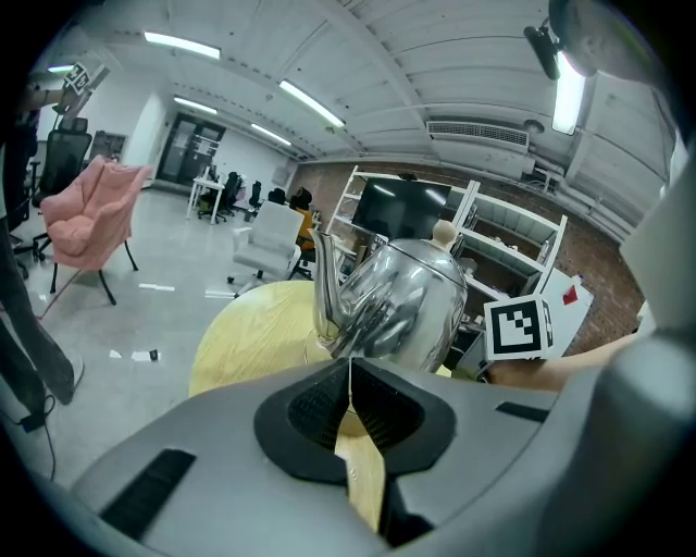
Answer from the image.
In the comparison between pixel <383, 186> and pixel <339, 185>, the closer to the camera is pixel <383, 186>.
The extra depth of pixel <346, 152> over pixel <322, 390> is 12 feet.
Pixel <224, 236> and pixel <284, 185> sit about 12 feet from each other.
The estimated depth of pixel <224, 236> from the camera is 8 feet.
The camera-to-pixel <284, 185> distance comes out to 16 feet.
